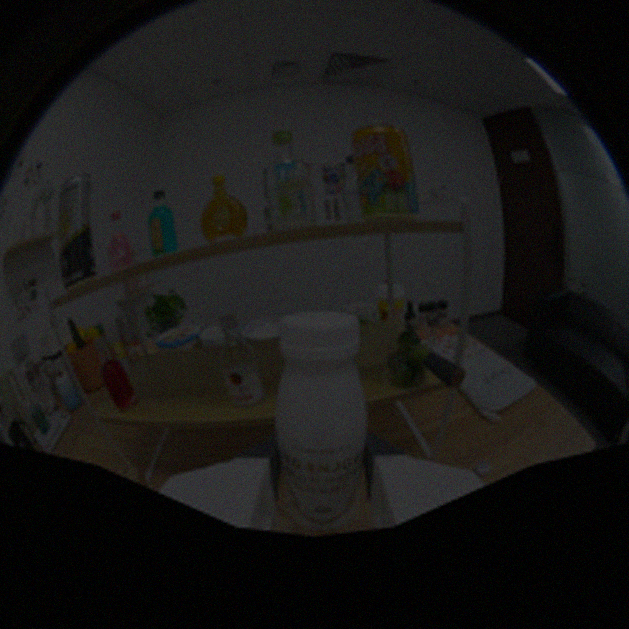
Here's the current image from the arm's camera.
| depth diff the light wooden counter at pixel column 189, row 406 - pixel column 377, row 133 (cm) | 8.9 |
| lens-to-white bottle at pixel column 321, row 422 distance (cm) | 9.3 |
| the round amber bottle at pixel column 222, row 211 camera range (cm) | 27.5 |
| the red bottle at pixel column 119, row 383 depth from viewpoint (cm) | 22.3 |
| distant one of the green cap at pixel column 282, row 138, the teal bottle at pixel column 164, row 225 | teal bottle |
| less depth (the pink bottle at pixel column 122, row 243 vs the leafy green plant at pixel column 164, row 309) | pink bottle |
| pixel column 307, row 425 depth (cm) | 9.4 |
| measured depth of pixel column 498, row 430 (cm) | 29.9 |
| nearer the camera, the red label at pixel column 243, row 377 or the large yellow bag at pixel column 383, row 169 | large yellow bag |
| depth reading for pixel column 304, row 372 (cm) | 9.6 |
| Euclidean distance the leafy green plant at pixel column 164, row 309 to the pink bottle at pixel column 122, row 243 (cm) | 117.2 |
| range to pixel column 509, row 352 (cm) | 171.1 |
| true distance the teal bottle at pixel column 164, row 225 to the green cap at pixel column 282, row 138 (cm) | 20.5 |
